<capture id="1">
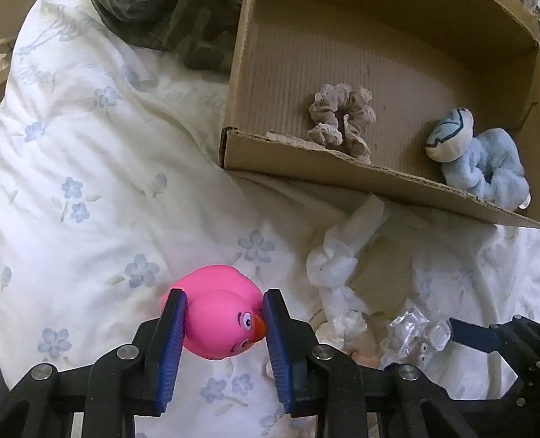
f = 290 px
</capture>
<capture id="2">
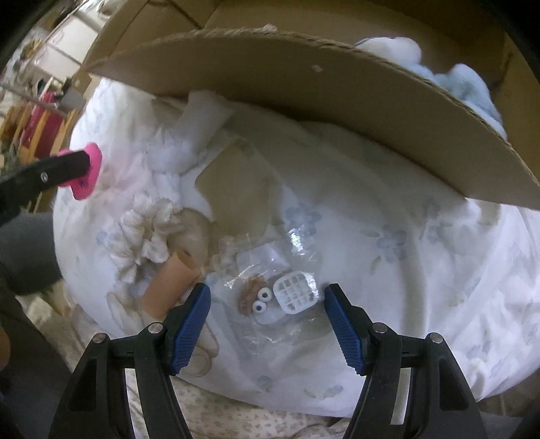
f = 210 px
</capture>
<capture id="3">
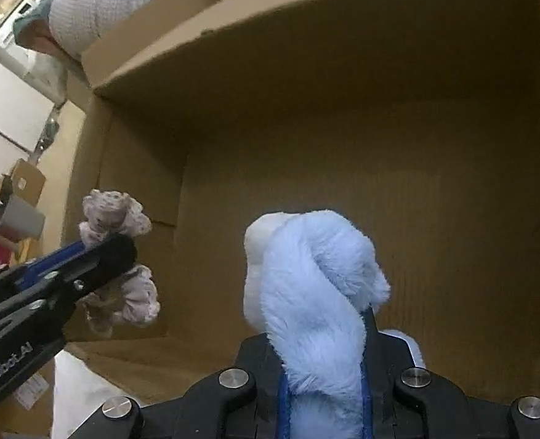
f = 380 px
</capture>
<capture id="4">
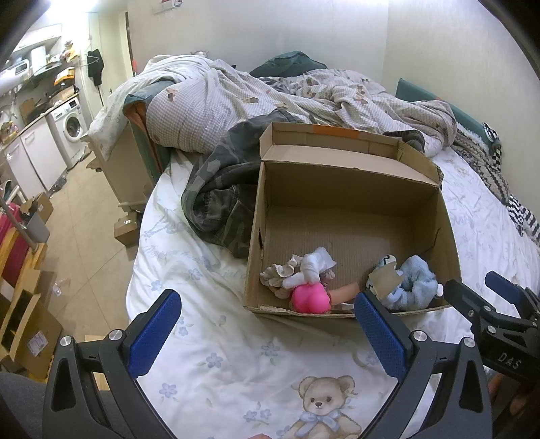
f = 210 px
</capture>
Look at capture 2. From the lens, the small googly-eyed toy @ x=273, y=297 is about 11.8 centimetres away.
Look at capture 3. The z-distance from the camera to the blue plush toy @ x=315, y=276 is 9.6 centimetres.
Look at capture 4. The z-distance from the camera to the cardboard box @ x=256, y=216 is 22.6 centimetres.
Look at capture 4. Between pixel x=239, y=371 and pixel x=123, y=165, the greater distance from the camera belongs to pixel x=123, y=165.
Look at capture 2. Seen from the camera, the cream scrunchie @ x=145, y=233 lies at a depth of 11.5 centimetres.
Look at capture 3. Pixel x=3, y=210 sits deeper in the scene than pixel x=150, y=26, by 123.6 centimetres.
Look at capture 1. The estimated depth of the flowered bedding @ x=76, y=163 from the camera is 16.5 centimetres.
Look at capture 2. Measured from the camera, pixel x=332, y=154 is 11.2 centimetres away.
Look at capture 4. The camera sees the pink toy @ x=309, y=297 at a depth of 23.8 centimetres.
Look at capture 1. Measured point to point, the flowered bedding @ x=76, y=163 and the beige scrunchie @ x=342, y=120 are 19.3 centimetres apart.
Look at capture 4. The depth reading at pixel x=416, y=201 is 27.9 centimetres.
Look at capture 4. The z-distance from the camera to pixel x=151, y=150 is 46.0 centimetres.
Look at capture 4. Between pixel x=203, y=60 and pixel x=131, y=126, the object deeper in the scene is pixel x=203, y=60.
